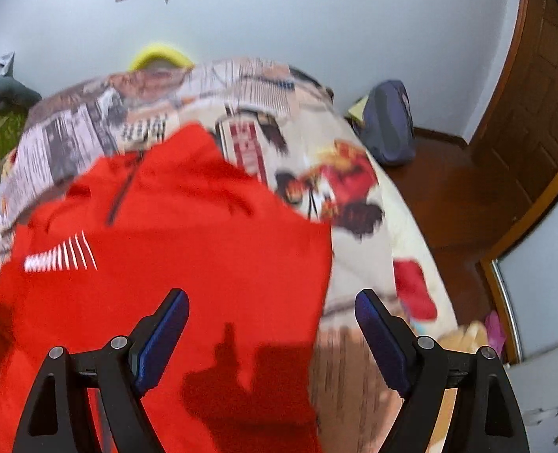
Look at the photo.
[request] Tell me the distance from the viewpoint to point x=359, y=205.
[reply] 32.6 cm
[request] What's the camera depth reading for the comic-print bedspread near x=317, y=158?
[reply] 34.2 cm
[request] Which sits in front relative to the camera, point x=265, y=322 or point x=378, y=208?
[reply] point x=265, y=322
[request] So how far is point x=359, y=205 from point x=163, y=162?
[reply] 26.9 cm
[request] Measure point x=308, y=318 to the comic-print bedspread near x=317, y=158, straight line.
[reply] 23.2 cm
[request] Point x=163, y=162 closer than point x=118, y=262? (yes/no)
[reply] no
